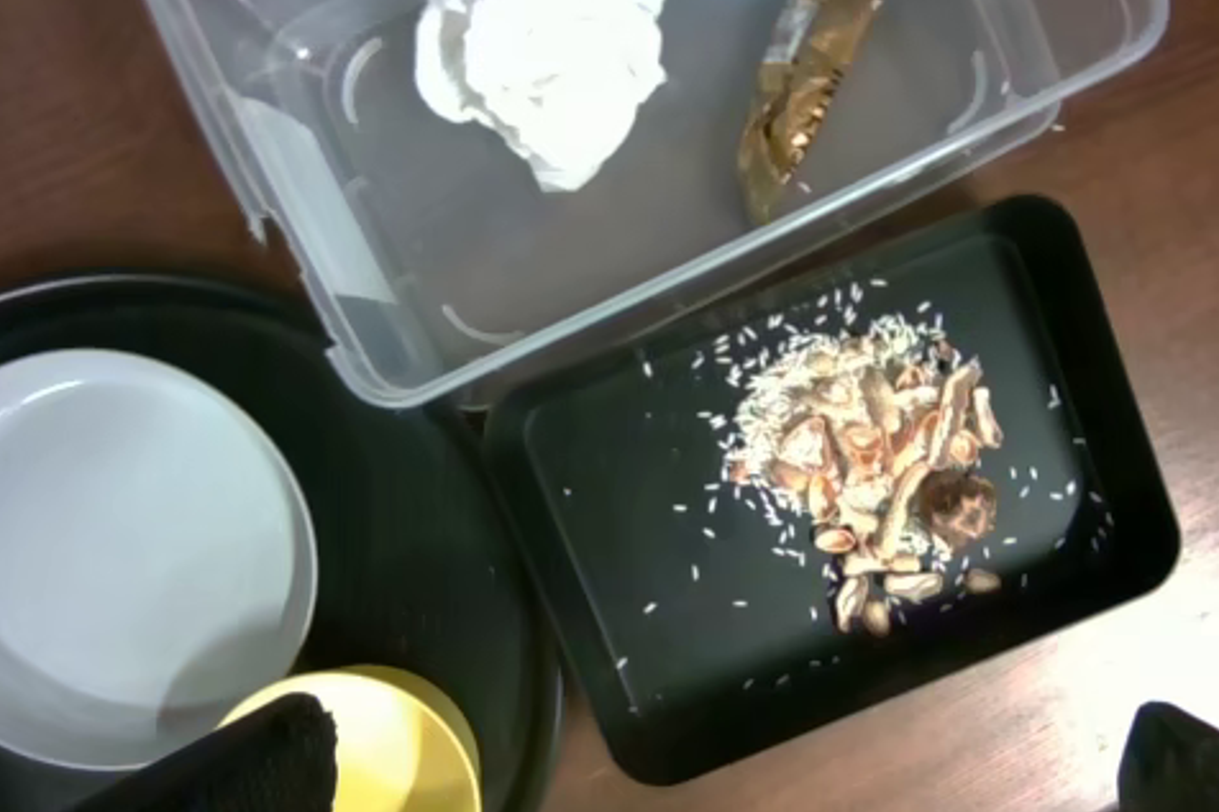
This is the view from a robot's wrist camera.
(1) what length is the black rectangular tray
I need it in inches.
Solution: It measures roughly 11 inches.
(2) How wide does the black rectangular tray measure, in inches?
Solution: Around 8 inches across.
